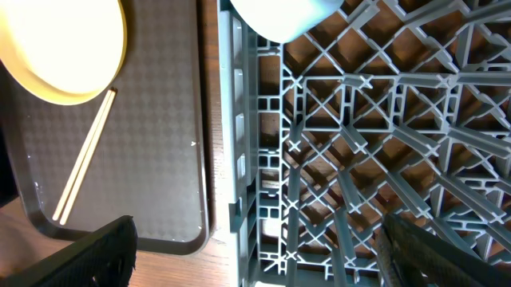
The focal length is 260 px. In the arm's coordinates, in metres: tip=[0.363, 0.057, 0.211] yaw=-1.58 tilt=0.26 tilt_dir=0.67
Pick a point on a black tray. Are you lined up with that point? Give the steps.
Black tray: pixel (144, 182)
Going straight down, the gripper lands at: (284, 133)
Error right in the image ≈ -0.193 m
Error up in the image ≈ -0.082 m
Image right, in the arm's axes = (cos(yaw), sin(yaw)) = (cos(-1.58), sin(-1.58)) = (-0.009, -1.000)
Image up, in the arm's axes = (-sin(yaw), cos(yaw)) = (1.000, -0.009)
Move = error right * image right + error up * image up = -0.193 * (-0.009, -1.000) + (-0.082) * (1.000, -0.009) = (-0.080, 0.194) m
Goal = tip + move = (0.363, 0.057) + (-0.080, 0.194) = (0.283, 0.251) m
Length of the move = sqrt((-0.080)^2 + 0.194^2) = 0.210 m
Lined up (within 0.02 m)? 0.210 >= 0.02, so no
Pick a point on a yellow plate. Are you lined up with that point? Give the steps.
Yellow plate: pixel (62, 35)
Going straight down, the gripper lands at: (284, 133)
Error right in the image ≈ -0.281 m
Error up in the image ≈ 0.113 m
Image right, in the arm's axes = (cos(yaw), sin(yaw)) = (cos(-1.58), sin(-1.58)) = (-0.009, -1.000)
Image up, in the arm's axes = (-sin(yaw), cos(yaw)) = (1.000, -0.009)
Move = error right * image right + error up * image up = -0.281 * (-0.009, -1.000) + 0.113 * (1.000, -0.009) = (0.116, 0.280) m
Goal = tip + move = (0.363, 0.057) + (0.116, 0.280) = (0.479, 0.337) m
Length of the move = sqrt(0.116^2 + 0.280^2) = 0.303 m
Lined up (within 0.02 m)? 0.303 >= 0.02, so no
